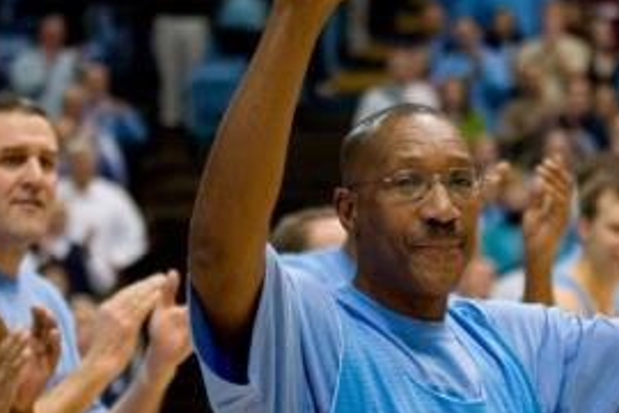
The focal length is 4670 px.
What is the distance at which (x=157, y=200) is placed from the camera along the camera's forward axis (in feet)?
111

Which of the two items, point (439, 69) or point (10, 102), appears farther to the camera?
point (439, 69)

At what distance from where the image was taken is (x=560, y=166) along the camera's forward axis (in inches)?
490

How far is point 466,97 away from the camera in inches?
1250

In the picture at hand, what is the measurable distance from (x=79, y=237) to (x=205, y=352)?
2222cm

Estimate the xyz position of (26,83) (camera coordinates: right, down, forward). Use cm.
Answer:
(-207, -90, 3414)

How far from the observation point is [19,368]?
9322mm

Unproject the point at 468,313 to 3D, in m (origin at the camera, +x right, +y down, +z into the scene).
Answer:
(0.30, 0.20, 8.65)

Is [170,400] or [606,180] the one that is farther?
[170,400]

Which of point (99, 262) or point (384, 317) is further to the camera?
point (99, 262)

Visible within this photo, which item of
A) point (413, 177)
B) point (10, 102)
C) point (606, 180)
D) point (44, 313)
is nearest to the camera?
point (413, 177)

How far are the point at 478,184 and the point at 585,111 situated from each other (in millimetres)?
22314

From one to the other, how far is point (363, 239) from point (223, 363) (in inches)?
31.1

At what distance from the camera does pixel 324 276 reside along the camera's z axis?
1225cm

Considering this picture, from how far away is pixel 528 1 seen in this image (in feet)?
117

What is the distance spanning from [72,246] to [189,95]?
6906 mm

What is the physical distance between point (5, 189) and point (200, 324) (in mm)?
4379

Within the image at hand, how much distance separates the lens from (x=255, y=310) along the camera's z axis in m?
7.45

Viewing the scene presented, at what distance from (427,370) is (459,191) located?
32 cm

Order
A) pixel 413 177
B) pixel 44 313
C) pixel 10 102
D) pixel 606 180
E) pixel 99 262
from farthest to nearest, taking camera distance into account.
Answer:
pixel 99 262
pixel 606 180
pixel 10 102
pixel 44 313
pixel 413 177

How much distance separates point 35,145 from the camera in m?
11.9

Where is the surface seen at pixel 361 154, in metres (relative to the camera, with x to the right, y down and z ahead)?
(0.09, -0.09, 8.22)

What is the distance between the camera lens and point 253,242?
7.26 metres
